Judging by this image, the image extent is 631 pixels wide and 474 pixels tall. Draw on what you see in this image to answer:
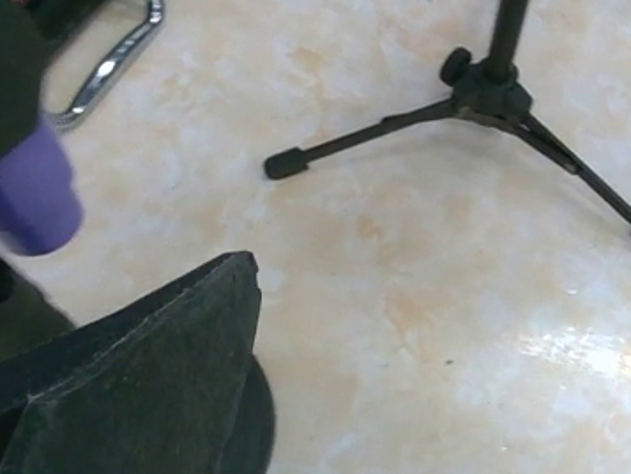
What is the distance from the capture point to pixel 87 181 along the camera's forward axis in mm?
420

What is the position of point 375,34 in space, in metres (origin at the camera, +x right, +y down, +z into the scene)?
(0.036, -0.120, 0.450)

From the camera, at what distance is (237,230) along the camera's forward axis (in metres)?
0.403

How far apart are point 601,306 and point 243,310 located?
27.3cm

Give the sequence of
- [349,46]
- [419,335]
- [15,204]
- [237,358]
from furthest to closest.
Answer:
[349,46], [419,335], [15,204], [237,358]

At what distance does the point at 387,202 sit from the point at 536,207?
3.12 inches

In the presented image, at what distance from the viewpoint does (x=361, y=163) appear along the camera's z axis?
1.359 ft

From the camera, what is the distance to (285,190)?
16.16 inches

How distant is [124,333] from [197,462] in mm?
29

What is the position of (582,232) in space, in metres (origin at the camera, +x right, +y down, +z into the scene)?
(0.141, -0.002, 0.388)

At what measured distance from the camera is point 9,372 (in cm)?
10.0

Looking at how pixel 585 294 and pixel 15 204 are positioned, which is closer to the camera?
pixel 15 204

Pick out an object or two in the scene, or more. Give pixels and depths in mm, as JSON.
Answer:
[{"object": "bare tripod", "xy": [509, 20], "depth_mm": 333}]

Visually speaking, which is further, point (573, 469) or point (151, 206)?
point (151, 206)

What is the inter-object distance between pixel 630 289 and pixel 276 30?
249mm

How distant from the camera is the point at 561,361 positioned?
1.186 feet

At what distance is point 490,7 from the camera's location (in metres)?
0.454

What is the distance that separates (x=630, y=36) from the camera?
43.9 cm
